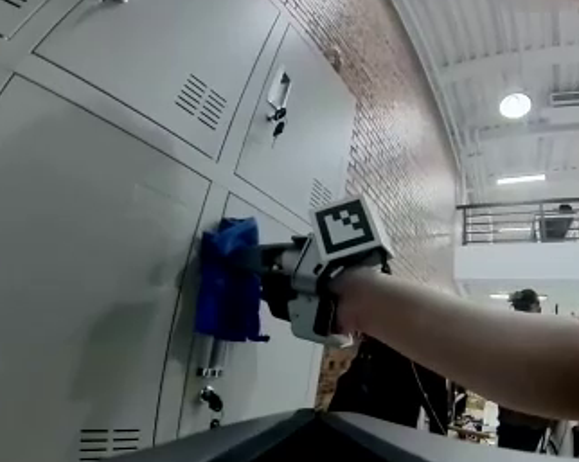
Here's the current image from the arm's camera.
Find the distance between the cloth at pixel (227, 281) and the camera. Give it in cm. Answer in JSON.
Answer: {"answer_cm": 33}
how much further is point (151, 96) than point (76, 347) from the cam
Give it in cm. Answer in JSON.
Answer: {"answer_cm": 10}
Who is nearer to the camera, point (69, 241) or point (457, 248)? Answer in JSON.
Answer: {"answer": "point (69, 241)"}
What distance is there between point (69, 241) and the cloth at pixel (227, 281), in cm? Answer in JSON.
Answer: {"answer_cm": 18}
